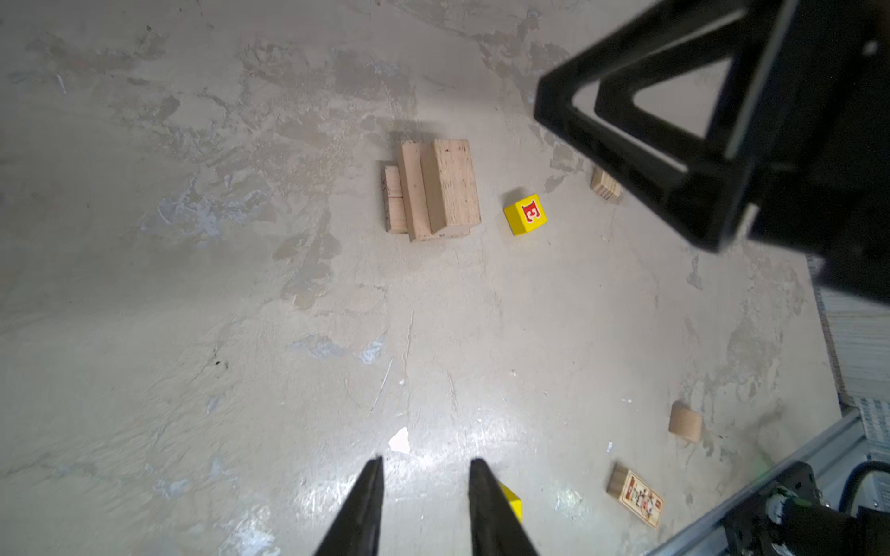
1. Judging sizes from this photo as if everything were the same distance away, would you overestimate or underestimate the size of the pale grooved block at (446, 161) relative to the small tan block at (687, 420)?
overestimate
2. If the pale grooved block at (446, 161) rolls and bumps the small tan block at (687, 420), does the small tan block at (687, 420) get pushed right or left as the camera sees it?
right
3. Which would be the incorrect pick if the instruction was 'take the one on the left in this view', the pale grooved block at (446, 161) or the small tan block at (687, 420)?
the small tan block
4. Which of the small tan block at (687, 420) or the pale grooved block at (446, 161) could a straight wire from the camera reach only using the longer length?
the small tan block
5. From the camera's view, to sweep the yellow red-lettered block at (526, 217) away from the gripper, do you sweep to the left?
no
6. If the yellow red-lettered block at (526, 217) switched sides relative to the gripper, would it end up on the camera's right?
no
